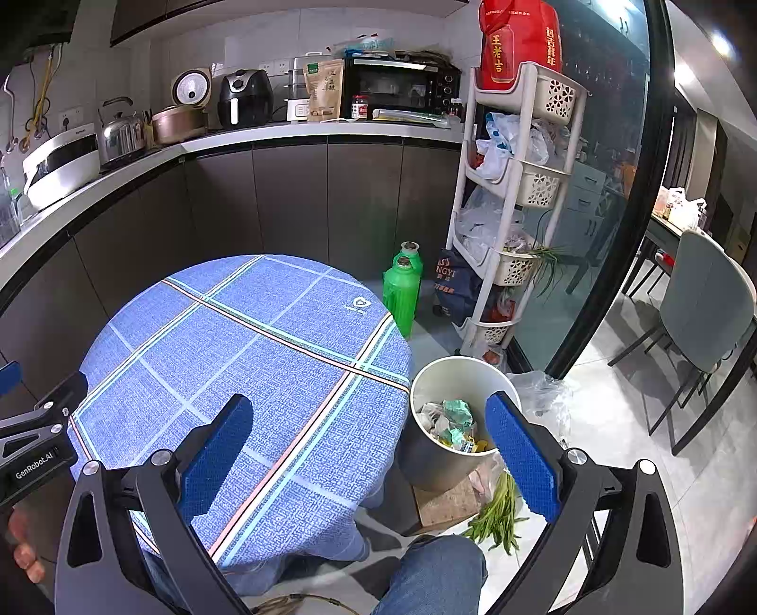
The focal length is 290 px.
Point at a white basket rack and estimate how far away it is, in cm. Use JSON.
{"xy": [524, 101], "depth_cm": 51.3}
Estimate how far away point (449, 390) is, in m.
0.579
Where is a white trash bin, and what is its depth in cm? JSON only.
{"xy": [429, 464], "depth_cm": 44.0}
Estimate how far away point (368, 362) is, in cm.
38.4
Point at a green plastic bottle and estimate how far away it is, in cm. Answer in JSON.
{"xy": [400, 280], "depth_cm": 102.4}
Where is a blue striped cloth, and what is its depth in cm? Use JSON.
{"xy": [285, 331], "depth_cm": 42.2}
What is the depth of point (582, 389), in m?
1.032
